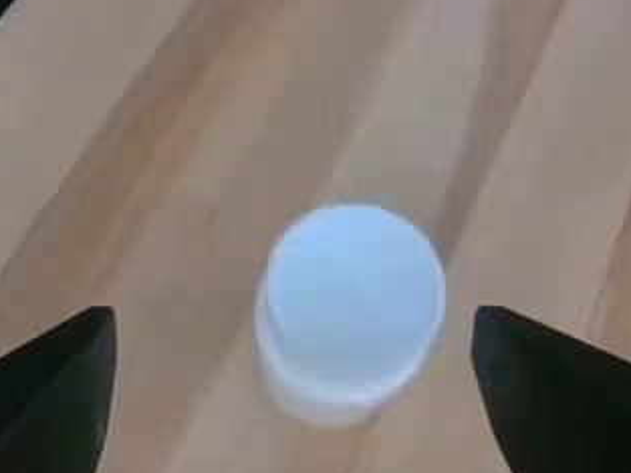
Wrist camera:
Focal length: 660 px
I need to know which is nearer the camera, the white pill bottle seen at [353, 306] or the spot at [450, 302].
the white pill bottle seen at [353, 306]
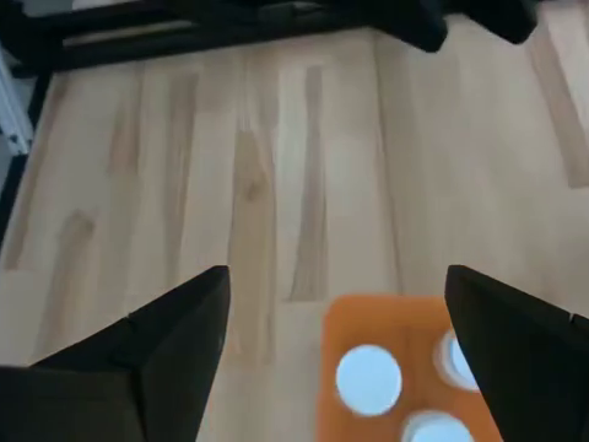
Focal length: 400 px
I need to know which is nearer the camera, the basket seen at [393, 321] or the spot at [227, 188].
the basket seen at [393, 321]
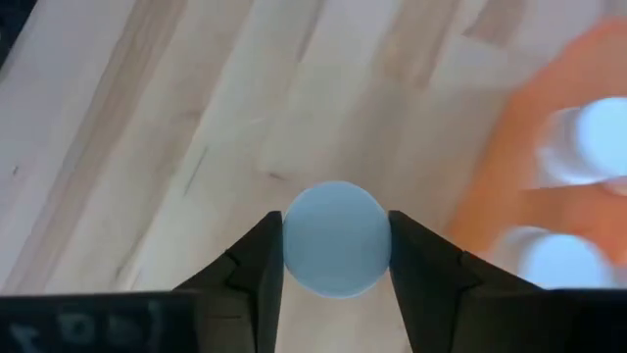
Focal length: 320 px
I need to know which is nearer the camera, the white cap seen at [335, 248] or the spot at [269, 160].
the white cap seen at [335, 248]
